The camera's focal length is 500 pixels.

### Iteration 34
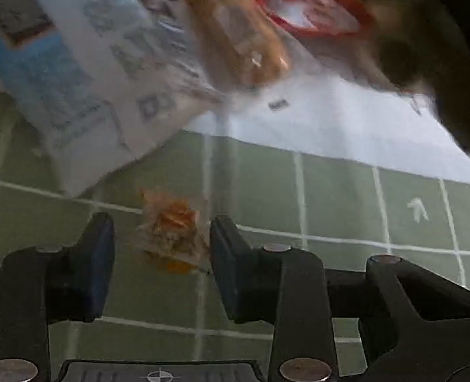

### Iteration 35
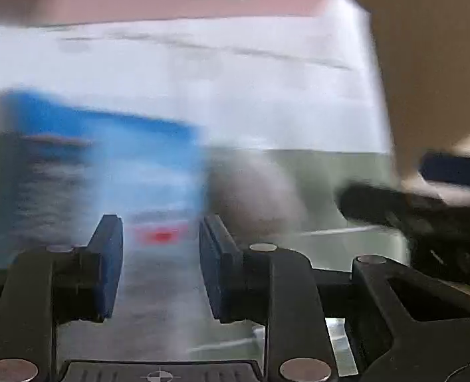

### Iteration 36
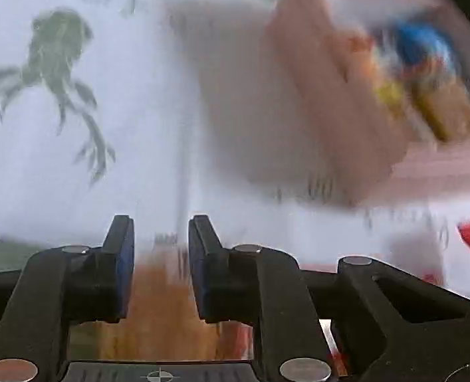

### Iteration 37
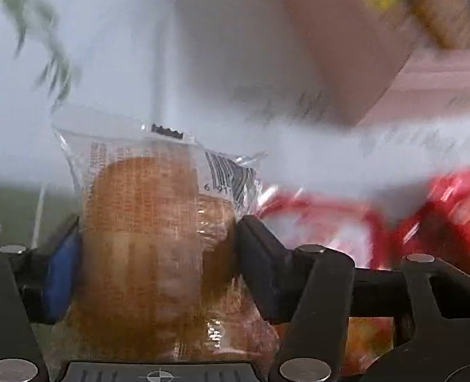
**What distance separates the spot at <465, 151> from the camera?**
344 millimetres.

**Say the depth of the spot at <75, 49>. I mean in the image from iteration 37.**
274 millimetres.

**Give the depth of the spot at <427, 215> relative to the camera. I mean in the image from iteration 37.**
285 millimetres.

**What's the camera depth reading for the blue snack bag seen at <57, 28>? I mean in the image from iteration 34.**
203 millimetres.

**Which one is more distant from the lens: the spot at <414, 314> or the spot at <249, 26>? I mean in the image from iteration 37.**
The spot at <249, 26>.

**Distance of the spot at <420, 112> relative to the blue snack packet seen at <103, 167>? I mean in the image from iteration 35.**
565 millimetres.

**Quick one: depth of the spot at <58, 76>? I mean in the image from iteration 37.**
262 millimetres.

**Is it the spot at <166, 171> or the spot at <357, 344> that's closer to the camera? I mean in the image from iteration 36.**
The spot at <357, 344>.

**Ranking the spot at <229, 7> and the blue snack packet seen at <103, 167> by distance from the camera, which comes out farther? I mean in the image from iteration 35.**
The spot at <229, 7>.

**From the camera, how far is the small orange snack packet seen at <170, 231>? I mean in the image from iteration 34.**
206 millimetres.

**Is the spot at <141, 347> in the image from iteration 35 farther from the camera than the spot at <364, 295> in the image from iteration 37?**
Yes.

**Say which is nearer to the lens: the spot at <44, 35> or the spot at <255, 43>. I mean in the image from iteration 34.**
The spot at <44, 35>.

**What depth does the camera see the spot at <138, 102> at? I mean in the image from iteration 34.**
218 millimetres.

